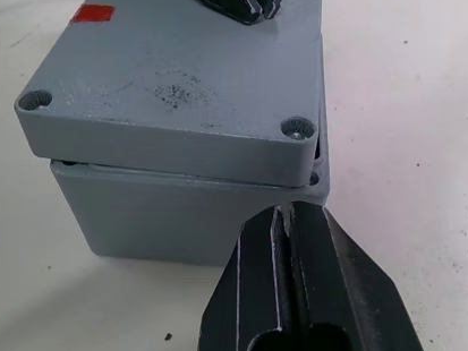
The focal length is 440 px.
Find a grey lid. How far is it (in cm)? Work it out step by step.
Pixel: (170, 86)
Edge pixels: (48, 55), (321, 87)
Apparent size = √((321 - 48)² + (87 - 55)²) = 275 px
Actual size ≈ 6.8 cm
Depth = focal length × actual size / apparent size = 440 × 6.8 / 275 = 10.9 cm
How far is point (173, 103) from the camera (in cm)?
10.0
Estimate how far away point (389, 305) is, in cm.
6.7
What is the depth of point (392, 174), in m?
0.166
